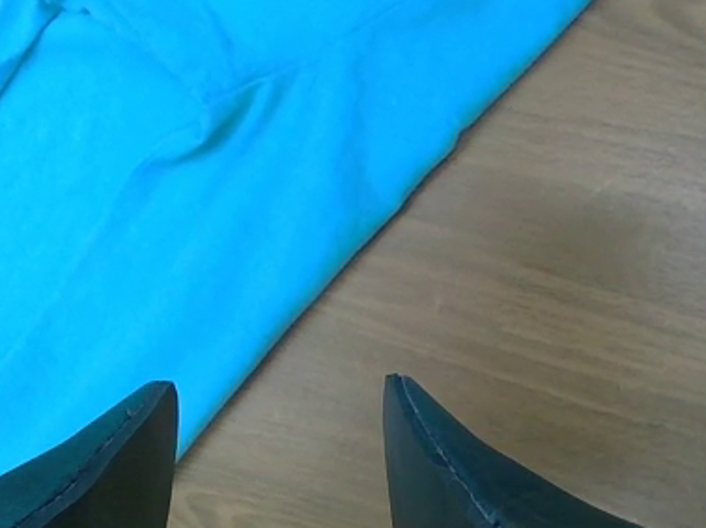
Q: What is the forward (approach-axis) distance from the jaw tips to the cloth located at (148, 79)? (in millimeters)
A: 167
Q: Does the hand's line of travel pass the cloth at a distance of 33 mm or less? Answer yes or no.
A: No
